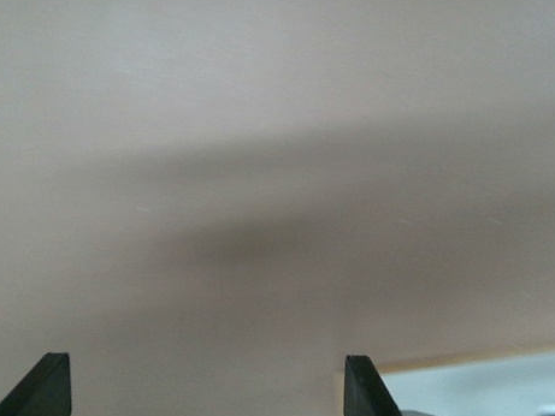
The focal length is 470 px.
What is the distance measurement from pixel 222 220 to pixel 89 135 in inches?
5.77

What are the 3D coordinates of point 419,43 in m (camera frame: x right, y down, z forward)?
(0.130, -0.151, 0.432)

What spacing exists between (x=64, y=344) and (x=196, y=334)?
5.27 inches

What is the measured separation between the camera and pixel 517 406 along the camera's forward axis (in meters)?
0.451

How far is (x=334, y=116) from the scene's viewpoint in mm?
439

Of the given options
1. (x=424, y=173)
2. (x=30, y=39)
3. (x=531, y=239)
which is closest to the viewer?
(x=30, y=39)

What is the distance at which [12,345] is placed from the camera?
1.483 ft

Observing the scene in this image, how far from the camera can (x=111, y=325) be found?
46.1 centimetres

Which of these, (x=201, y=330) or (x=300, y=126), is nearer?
(x=300, y=126)

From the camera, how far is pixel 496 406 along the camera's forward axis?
0.451 metres

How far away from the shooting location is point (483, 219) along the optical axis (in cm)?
48.9

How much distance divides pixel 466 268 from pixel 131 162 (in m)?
0.355

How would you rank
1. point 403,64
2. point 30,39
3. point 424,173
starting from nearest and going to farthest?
point 30,39 < point 403,64 < point 424,173

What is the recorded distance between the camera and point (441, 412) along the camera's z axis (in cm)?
44.6

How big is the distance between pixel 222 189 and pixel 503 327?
1.120 ft

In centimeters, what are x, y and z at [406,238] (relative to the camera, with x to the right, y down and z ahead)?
(12.8, 3.0, 48.3)

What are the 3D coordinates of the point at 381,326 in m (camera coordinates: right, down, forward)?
(0.108, 0.124, 0.505)

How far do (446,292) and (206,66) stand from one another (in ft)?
1.100

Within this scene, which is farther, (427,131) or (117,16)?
(427,131)

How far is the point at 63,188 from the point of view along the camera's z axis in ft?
1.377

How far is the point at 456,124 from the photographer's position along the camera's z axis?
0.458 m

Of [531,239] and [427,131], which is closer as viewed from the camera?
[427,131]

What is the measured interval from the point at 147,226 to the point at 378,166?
0.230m
